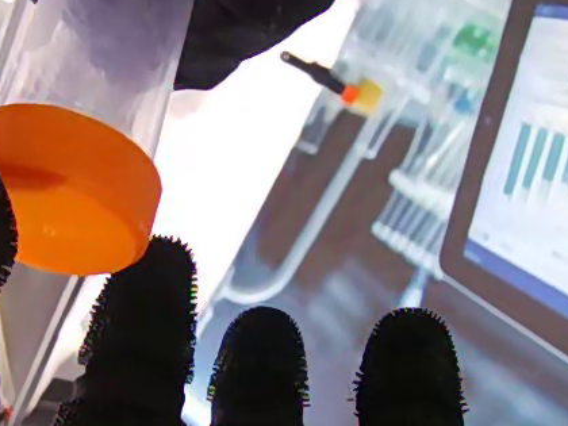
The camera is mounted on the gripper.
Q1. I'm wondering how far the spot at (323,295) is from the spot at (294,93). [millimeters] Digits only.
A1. 314

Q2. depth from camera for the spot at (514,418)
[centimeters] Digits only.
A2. 73.2

